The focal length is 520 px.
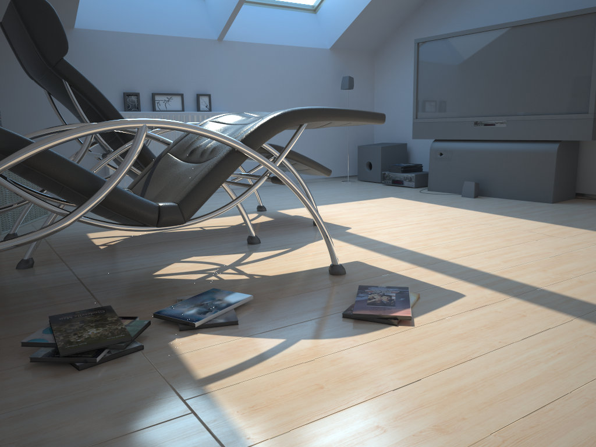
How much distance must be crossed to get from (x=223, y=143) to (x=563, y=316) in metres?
1.30

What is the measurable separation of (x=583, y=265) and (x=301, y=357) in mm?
1544

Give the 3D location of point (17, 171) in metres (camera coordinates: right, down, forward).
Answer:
(-0.95, -0.18, 1.74)

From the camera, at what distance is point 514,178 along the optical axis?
14.1 feet

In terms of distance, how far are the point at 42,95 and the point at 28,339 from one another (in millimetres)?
3475

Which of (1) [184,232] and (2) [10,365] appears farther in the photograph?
(1) [184,232]

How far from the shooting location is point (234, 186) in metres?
5.46

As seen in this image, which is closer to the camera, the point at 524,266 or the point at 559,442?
the point at 559,442

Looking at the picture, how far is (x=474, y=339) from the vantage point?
1539 millimetres

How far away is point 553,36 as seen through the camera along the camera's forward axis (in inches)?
156

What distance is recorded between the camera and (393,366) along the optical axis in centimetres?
137

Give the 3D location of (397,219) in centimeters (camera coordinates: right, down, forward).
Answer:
(69, -3, 354)

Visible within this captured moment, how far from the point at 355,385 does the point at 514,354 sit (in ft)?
1.60

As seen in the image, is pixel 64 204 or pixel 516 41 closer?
pixel 64 204

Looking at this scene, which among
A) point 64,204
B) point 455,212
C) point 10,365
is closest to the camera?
point 10,365

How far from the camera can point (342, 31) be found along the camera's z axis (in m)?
5.64

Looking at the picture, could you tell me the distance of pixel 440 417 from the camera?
114 centimetres

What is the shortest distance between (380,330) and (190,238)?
170 centimetres

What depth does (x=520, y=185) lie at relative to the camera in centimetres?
428

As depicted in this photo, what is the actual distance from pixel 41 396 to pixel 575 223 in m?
3.16

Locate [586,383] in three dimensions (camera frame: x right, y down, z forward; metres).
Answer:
(0.71, 0.39, 1.27)

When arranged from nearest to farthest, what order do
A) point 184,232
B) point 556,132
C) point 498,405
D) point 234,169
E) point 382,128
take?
1. point 498,405
2. point 234,169
3. point 184,232
4. point 556,132
5. point 382,128

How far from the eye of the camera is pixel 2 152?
1.54 metres
